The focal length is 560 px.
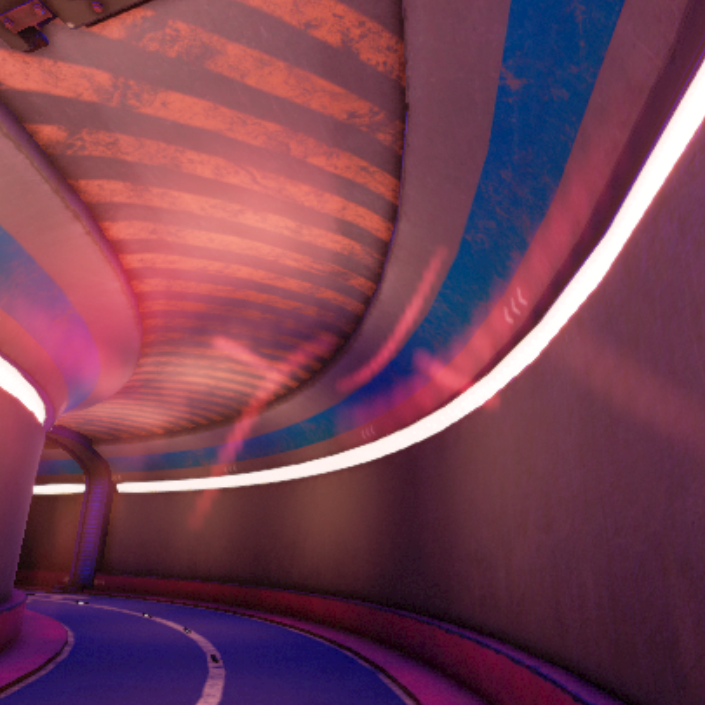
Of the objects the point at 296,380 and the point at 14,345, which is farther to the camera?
the point at 296,380

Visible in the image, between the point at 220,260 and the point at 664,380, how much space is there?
1368 cm

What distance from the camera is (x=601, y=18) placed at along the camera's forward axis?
689 cm

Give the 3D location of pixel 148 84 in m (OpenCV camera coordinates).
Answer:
(-4.07, -5.32, 11.11)

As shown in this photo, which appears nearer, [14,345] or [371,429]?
[14,345]

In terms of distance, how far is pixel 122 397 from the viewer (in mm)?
33234

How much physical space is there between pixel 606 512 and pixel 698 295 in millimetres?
4239

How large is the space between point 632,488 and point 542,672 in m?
4.52

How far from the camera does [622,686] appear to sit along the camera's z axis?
826 centimetres

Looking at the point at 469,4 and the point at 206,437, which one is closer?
the point at 469,4

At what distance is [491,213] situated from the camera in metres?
11.7

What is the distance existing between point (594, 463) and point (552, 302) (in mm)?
3931

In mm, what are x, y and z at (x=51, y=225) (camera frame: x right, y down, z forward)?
(-7446, -3118, 13600)

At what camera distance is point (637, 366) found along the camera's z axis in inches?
311

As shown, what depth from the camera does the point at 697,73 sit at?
6.55 metres

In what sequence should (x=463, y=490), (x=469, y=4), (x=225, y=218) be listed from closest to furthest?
(x=469, y=4), (x=225, y=218), (x=463, y=490)

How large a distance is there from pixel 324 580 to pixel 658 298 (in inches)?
1004

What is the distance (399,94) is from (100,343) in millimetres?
14818

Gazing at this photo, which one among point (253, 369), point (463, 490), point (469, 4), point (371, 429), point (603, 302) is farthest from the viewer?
point (253, 369)

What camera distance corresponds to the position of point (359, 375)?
23626mm

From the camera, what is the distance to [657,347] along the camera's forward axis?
7258 mm

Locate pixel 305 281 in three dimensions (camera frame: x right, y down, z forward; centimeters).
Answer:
(-161, -237, 1870)

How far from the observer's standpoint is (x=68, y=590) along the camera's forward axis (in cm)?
4147
